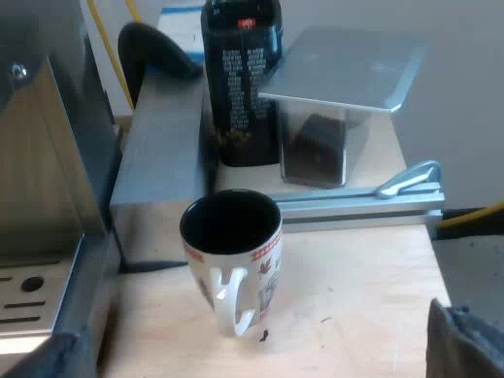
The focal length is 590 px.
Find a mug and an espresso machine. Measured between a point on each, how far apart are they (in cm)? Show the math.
Mug: pixel (231, 228), depth ≈ 51.1 cm
Espresso machine: pixel (25, 155), depth ≈ 48.6 cm
Difference across the image ≈ 17.6 cm
Depth difference = 51.1 − 48.6 = 2.5 cm
Total distance = √(difference across the image² + depth difference²) = √(17.6² + 2.5²) = 17.8 cm
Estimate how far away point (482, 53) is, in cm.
128.4
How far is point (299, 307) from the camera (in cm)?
53.8
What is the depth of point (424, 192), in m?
0.604
